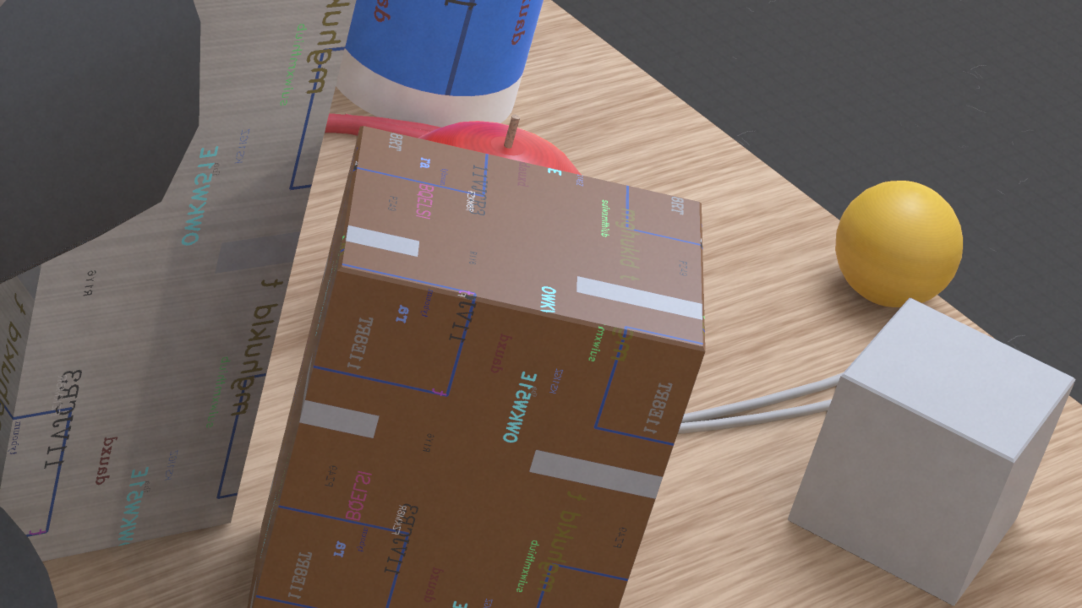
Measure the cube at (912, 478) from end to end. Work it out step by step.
True size ≈ 7.4 cm
Endpoints: (871, 563), (983, 335)
Size in pixels = √((983 − 871)² + (563 − 335)²) = 254 px
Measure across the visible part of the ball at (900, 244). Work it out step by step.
True size ≈ 4.0 cm
Endpoints: (835, 244), (962, 244)
Size in pixels = 962 − 835 = 127 px
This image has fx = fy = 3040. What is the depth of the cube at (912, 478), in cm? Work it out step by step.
Depth = focal length × true size / size in pixels = 3040 × 7.4 / 254 = 88.6 cm
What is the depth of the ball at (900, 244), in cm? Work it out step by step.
Depth = focal length × true size / size in pixels = 3040 × 4.0 / 127 = 95.7 cm
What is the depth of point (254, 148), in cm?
73.6
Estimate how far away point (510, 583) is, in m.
0.741
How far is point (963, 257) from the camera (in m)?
2.395
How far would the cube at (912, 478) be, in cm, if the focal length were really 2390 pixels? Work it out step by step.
Depth = focal length × true size / size in pixels = 2390 × 7.4 / 254 = 69.6 cm
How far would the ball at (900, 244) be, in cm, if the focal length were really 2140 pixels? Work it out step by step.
Depth = focal length × true size / size in pixels = 2140 × 4.0 / 127 = 67.4 cm
